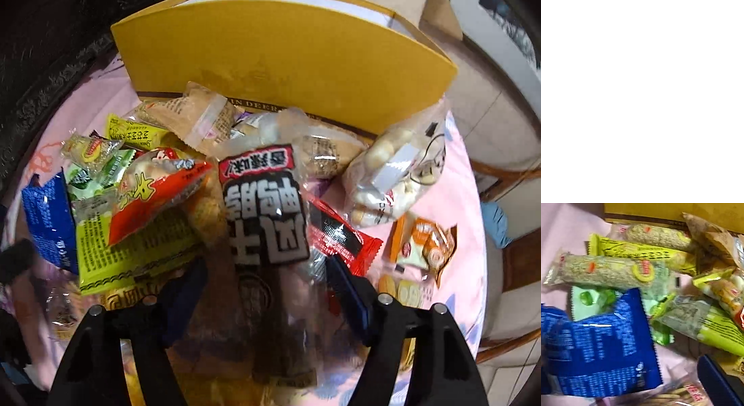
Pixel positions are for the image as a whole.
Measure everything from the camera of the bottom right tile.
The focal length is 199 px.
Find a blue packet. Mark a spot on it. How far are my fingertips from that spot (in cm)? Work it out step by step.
Where the fingertips would meet: pixel (614, 350), depth ≈ 13.1 cm
Blue packet: pixel (596, 345), depth ≈ 13.9 cm
Forward = object depth - fingertip depth = 13.9 - 13.1 = 0.8 cm
Right of the fingertips ≈ -1.3 cm
Down from the fingertips ≈ -0.2 cm
Distance = sqrt(forward^2 + right^2 + down^2) = sqrt(0.8^2 + (-1.3)^2 + (-0.2)^2) = 1.5 cm
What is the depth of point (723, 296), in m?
0.16
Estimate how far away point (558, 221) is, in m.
0.27
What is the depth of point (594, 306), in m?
0.18
